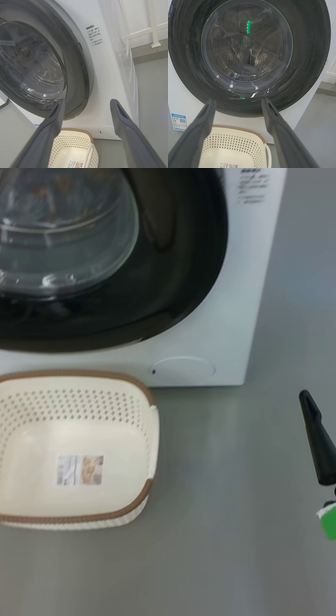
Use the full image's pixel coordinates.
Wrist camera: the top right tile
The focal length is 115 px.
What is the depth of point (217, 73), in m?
0.415
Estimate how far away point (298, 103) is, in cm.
44.0
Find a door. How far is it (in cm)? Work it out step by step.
Location: (186, 58)
Edges: (170, 58), (326, 58)
Apparent size = 326 - 170 = 156 px
Actual size ~ 44.6 cm
Distance = focal length * actual size / apparent size = 115 * 44.6 / 156 = 32.9 cm
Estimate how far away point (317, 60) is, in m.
0.311
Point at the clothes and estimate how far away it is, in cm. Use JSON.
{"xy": [245, 69], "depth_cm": 41.3}
